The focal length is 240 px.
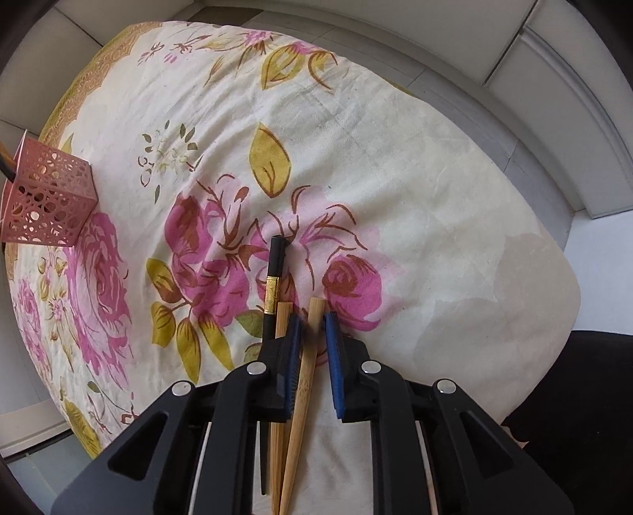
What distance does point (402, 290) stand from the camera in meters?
0.121

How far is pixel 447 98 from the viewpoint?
42.4cm

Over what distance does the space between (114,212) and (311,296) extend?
178 mm

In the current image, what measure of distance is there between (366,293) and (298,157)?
0.276 feet

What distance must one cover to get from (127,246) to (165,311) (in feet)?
0.209

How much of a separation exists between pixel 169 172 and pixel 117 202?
2.55 inches

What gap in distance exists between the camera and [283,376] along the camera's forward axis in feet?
0.249

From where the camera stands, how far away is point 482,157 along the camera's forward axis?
0.115 metres

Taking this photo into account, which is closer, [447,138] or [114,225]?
[447,138]

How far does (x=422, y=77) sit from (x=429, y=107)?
1.688 feet

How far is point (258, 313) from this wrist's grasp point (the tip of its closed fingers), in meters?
0.032

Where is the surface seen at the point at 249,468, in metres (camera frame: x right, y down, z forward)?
(-0.016, 0.052, 0.044)

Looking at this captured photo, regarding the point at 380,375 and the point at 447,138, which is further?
the point at 447,138

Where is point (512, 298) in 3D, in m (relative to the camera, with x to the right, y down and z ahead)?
(0.121, 0.022, 0.109)

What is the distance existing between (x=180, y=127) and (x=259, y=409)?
7.38 inches

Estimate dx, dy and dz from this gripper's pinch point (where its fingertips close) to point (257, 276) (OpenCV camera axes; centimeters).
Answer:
(-3.1, -2.8, 0.3)

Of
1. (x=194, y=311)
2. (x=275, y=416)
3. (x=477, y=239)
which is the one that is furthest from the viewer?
(x=194, y=311)

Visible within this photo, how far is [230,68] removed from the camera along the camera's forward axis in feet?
0.465

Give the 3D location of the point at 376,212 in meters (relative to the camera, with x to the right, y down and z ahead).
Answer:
(0.034, -0.026, 0.124)

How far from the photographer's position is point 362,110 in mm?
126

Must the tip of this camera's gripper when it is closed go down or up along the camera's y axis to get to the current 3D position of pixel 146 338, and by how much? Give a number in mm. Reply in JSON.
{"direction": "down", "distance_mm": 20}

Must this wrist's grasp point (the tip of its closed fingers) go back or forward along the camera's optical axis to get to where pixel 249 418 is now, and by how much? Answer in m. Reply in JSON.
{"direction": "back", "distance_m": 0.073}

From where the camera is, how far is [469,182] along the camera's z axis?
4.55 inches

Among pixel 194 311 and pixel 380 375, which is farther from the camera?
pixel 194 311

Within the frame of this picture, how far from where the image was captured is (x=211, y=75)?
0.144 meters

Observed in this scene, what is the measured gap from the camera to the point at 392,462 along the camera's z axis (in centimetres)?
4.0

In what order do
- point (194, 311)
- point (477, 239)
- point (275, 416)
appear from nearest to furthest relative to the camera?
point (275, 416)
point (477, 239)
point (194, 311)
